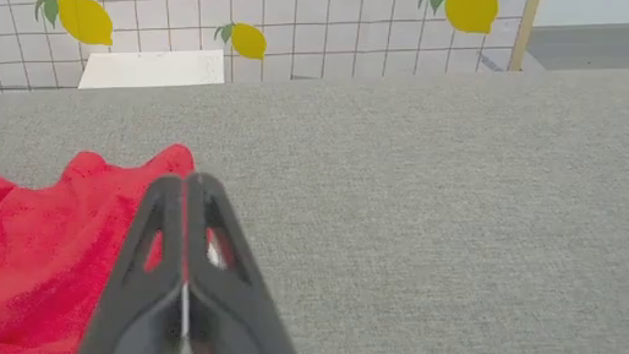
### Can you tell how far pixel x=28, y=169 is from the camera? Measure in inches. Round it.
14 in.

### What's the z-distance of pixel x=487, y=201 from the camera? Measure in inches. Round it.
14 in.

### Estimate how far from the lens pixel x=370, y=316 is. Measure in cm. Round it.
29 cm.

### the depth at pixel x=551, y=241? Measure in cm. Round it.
34 cm.

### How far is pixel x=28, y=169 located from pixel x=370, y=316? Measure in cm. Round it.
23 cm.

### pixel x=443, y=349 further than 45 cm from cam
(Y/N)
N.

